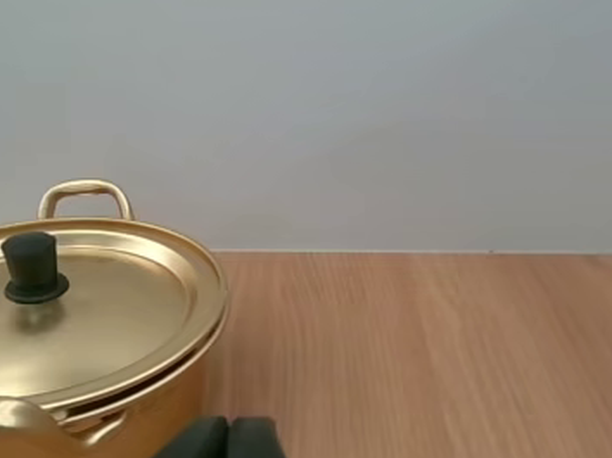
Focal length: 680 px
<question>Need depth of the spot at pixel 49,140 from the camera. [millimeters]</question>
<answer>478mm</answer>
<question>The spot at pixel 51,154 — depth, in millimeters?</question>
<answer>482mm</answer>
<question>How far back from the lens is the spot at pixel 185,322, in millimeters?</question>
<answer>286mm</answer>
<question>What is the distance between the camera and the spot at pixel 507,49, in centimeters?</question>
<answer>43.8cm</answer>
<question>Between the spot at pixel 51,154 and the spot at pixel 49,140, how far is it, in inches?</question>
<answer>0.4in</answer>
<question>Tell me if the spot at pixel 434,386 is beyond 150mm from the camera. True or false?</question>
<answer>true</answer>
